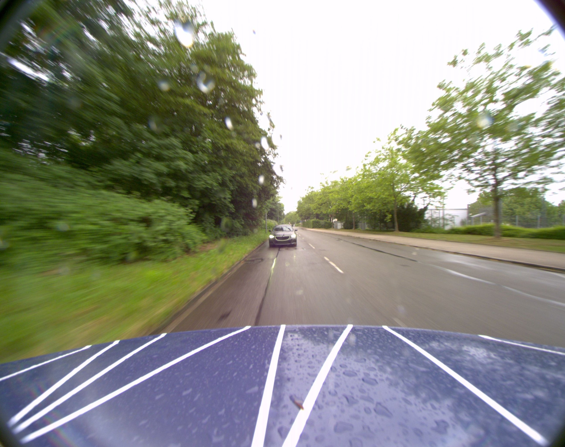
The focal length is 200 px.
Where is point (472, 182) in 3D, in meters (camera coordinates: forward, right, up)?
(11.46, 10.93, 2.50)

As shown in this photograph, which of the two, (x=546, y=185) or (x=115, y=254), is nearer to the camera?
(x=115, y=254)

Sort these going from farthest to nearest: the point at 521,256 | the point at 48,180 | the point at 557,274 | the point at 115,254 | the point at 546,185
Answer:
the point at 546,185
the point at 521,256
the point at 557,274
the point at 48,180
the point at 115,254

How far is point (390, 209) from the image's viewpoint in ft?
71.6

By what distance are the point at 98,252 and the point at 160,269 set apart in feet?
4.92

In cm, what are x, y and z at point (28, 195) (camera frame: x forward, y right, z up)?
(501, -646, 76)

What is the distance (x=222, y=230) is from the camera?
1405 centimetres

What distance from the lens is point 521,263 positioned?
7636mm

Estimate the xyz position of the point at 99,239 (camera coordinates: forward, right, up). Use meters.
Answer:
(4.85, -4.51, -0.33)

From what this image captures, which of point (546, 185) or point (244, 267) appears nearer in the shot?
point (244, 267)

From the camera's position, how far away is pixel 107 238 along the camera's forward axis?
509 cm

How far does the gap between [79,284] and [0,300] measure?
3.40 feet

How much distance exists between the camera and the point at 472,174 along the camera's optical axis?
1212 cm

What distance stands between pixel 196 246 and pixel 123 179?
3562 mm

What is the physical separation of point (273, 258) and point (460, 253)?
9.70 metres

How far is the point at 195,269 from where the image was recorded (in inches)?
223

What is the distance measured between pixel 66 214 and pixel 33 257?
104cm

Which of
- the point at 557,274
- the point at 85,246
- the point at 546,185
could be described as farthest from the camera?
the point at 546,185

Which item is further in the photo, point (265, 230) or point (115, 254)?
point (265, 230)

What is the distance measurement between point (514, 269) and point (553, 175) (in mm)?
9284

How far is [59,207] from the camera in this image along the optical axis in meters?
4.83

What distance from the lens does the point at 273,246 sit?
508 inches

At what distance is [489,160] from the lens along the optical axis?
10.6 m
